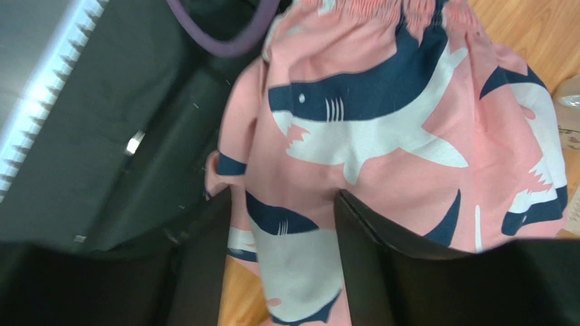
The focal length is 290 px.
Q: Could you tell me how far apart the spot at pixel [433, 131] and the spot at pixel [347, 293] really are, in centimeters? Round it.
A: About 9 centimeters apart.
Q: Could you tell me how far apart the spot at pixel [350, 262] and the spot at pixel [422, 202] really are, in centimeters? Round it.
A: About 6 centimeters apart.
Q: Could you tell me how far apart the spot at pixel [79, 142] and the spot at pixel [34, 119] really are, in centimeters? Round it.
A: About 3 centimeters apart.
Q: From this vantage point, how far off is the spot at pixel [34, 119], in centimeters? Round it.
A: It's roughly 18 centimeters from the lens.
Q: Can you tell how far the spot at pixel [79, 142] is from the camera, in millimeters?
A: Looks like 194 millimeters.
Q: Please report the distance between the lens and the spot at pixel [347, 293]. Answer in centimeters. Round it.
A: 12 centimeters from the camera.
